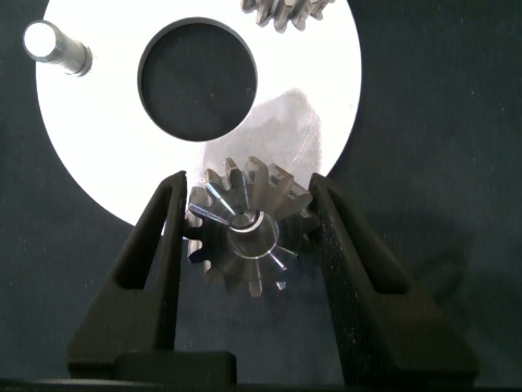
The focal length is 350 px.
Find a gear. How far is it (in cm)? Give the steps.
Location: (250, 218)
Edge pixels: (219, 275), (276, 166)
Span in the image = √((276 - 219)² + (275 - 166)²) = 123 px
Actual span ≈ 4.0 cm
Depth = focal length · actual span / span in the image = 350 · 4.0 / 123 = 11.4 cm
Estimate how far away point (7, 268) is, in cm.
16.8
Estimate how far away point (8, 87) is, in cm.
15.5
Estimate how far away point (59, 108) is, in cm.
14.8
